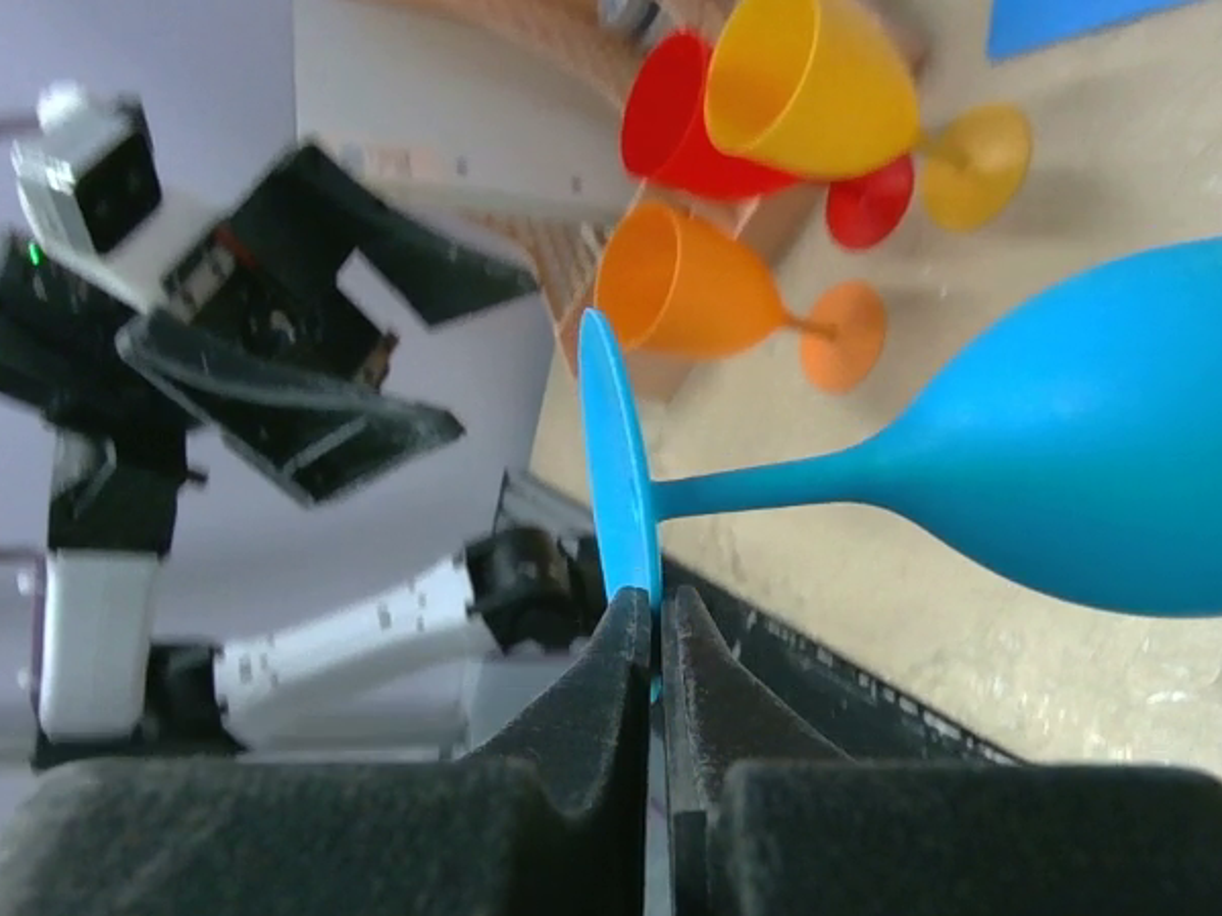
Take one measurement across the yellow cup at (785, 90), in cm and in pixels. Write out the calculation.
True size ≈ 10.4 cm
Opposite edges: (706, 90), (914, 90)
Size in the image = 914 - 706 = 208 px
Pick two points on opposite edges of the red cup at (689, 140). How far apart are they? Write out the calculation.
True size ≈ 9.2 cm
Opposite edges: (641, 68), (729, 200)
Size in the image = √((729 - 641)² + (200 - 68)²) = 159 px
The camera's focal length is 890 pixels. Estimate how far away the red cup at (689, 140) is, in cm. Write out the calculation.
Distance = focal length × true size / size in the image = 890 × 9.2 / 159 = 51.5 cm
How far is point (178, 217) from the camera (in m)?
0.36
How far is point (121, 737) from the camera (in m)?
0.57
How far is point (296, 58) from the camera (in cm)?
63.6
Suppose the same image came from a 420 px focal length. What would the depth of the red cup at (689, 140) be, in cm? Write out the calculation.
Distance = focal length × true size / size in the image = 420 × 9.2 / 159 = 24.3 cm
